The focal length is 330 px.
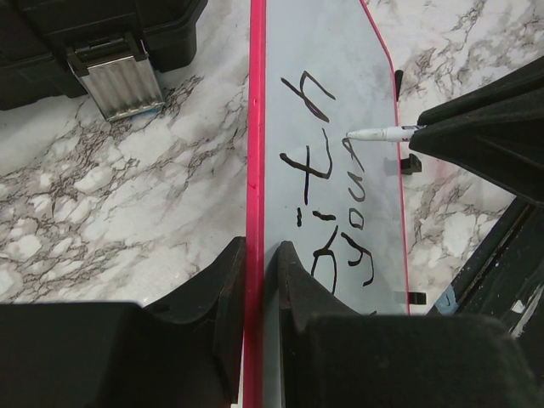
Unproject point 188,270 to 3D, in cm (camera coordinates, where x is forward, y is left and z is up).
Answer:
(34.6, 8.9, -6.5)

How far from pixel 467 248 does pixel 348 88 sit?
0.269m

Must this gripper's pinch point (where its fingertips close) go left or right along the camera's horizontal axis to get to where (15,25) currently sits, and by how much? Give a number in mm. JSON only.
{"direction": "left", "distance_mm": 171}

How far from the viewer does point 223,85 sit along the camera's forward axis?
0.384m

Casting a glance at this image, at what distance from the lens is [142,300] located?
335 millimetres

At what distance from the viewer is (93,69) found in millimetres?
290

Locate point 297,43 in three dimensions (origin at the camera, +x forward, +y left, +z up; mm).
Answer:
(182, -13, 90)

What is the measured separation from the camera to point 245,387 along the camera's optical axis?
0.380ft

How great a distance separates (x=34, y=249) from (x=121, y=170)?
0.114 meters

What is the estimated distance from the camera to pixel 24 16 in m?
0.229

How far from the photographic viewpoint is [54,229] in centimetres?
33.4

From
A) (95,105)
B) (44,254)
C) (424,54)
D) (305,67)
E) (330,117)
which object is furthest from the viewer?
(424,54)

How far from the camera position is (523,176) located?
0.589 ft

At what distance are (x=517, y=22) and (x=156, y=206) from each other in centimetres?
54.6

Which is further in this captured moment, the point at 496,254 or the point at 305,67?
the point at 496,254

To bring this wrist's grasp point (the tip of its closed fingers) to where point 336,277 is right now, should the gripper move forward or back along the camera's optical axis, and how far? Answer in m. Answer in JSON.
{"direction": "forward", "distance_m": 0.049}

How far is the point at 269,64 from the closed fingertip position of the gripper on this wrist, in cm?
8.6

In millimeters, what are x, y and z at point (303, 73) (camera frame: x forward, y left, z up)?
(185, -16, 75)

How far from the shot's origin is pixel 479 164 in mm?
189

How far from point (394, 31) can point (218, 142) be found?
27.8 centimetres

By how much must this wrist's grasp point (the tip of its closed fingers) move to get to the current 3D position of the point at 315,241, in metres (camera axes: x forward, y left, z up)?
(0.029, -0.029, 0.001)

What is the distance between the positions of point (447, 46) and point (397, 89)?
11.0cm

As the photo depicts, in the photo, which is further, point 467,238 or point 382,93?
point 467,238

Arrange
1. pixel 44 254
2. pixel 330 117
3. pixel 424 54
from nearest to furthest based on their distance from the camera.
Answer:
pixel 330 117 < pixel 44 254 < pixel 424 54

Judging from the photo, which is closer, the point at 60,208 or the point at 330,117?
the point at 330,117

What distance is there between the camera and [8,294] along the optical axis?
0.320 metres

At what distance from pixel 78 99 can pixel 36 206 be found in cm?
12.3
